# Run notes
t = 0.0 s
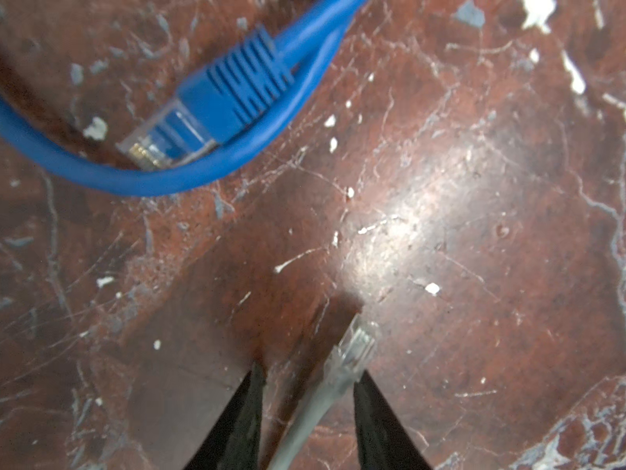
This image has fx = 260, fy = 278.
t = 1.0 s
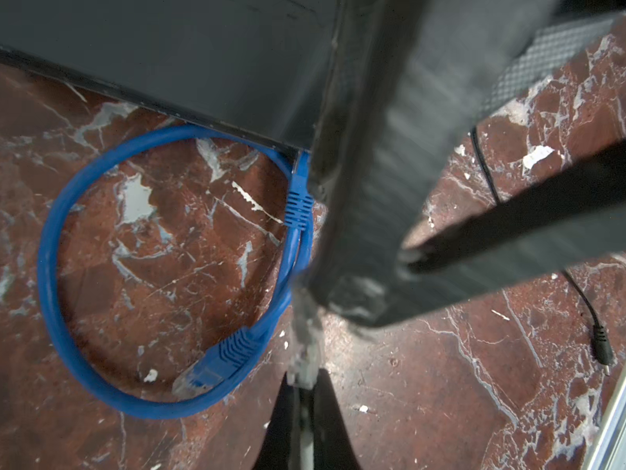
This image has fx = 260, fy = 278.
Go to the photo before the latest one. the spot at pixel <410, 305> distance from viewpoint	97 mm.
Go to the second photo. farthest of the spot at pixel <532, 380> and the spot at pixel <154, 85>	The spot at pixel <532, 380>.
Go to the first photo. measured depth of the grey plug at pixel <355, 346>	96 mm.
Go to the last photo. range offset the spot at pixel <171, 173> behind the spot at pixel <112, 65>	32 mm.
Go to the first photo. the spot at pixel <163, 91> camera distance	70 mm.
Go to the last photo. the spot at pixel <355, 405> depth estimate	151 mm.
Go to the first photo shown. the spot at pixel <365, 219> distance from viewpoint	86 mm.
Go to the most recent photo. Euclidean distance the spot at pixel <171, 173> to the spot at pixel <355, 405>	153 mm.
